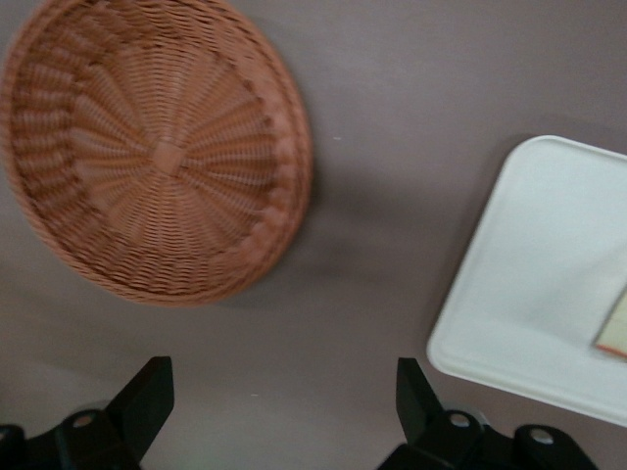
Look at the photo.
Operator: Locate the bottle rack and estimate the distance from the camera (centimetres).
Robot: can't see any bottle rack
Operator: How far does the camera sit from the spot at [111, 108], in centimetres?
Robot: 37.5 centimeters
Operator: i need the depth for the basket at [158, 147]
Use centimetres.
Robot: 38.0 centimeters
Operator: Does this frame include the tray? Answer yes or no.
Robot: yes
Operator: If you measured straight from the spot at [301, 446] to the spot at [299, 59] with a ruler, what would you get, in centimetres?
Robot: 46.2 centimeters
